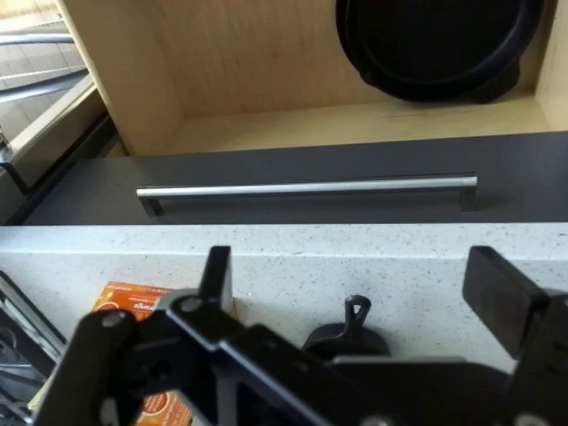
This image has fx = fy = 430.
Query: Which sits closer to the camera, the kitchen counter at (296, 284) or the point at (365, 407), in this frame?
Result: point at (365, 407)
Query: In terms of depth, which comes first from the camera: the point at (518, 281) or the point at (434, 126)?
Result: point at (518, 281)
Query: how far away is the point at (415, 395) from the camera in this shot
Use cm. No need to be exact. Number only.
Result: 9
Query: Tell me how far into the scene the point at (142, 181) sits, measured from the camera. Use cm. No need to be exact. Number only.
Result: 52
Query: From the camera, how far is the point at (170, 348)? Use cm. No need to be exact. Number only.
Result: 11
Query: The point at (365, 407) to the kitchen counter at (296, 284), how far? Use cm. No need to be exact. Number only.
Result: 32
